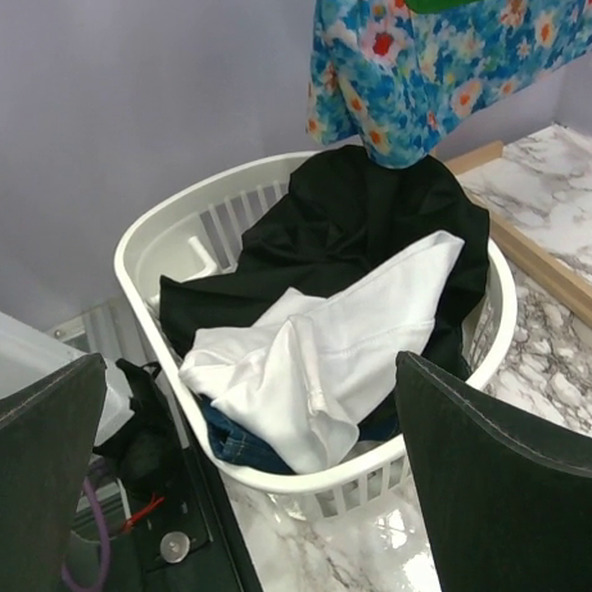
> Determine whether the white garment seen at [297, 376] is down or up from the floral garment seen at [400, 75] in the image.
down
> Looking across the image horizontally, which side of the gripper fingers is the floral garment seen at [400, 75] on?
right
> Looking at this photo, which direction (right or left) should the gripper shift to line up with the white garment seen at [297, 376]?
right
